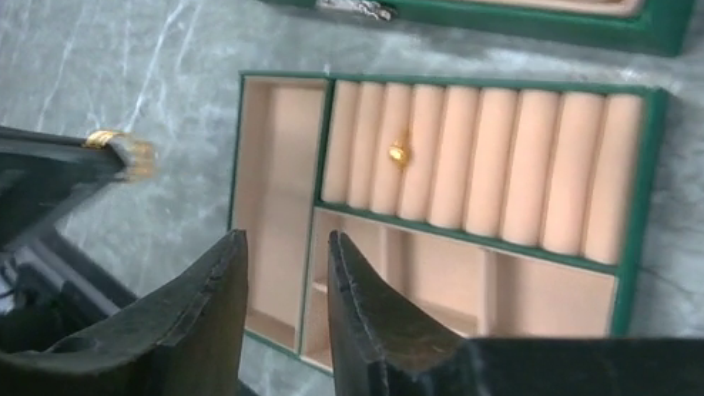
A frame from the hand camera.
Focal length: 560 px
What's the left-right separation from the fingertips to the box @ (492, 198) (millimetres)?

83 millimetres right

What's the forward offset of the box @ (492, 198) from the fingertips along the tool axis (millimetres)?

62 millimetres

